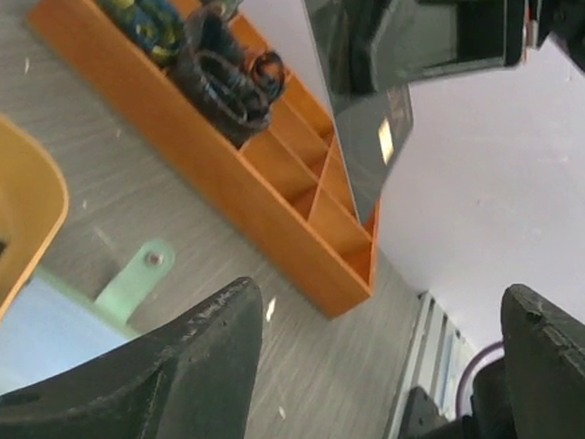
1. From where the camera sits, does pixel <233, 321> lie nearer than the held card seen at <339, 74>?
yes
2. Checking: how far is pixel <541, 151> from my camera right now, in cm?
I'd say 67.1 cm.
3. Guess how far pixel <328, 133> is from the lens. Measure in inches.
Pixel <328, 133> sits about 27.9 in away.
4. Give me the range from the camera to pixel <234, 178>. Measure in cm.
Roughly 48.5 cm from the viewpoint.
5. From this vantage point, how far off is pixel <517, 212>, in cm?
Somewhere near 70.5 cm.
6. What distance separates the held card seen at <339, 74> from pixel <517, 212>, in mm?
Just about 624 mm.
